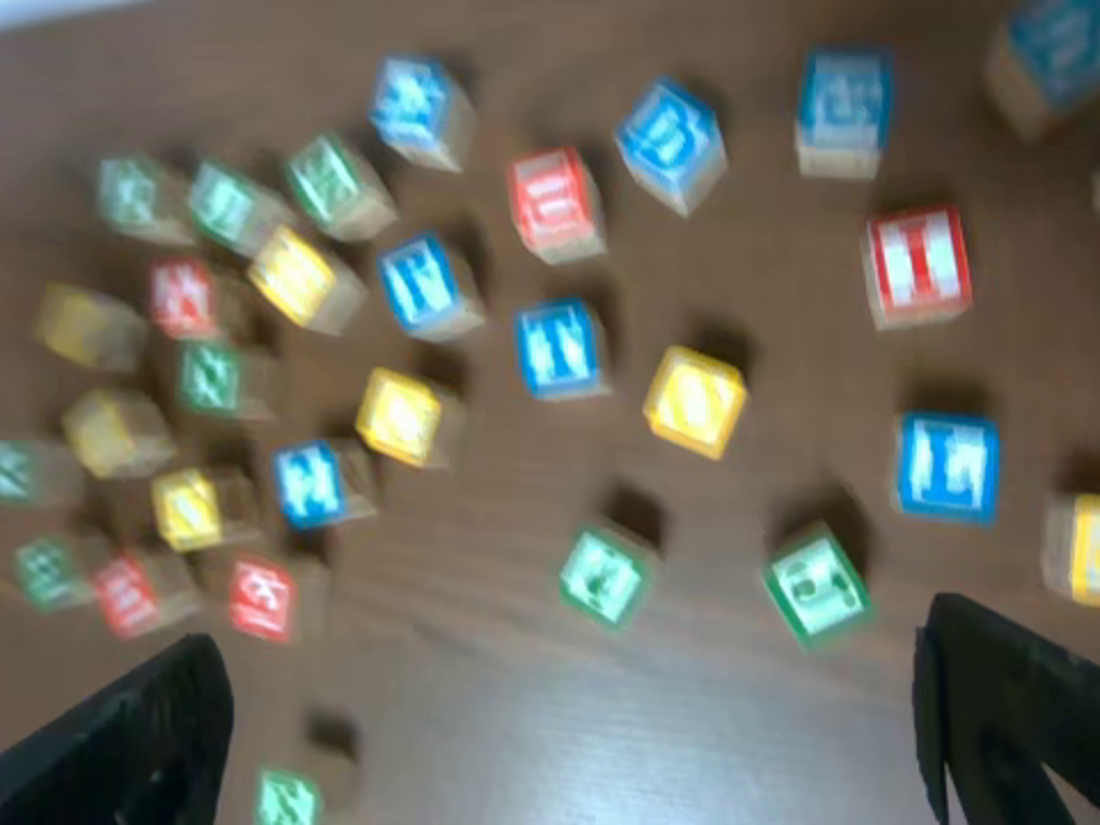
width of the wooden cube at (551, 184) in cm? 3.5 cm
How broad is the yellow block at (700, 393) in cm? 3.4 cm
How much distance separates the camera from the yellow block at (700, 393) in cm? 28.5 cm
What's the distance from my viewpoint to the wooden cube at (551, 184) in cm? 30.8 cm
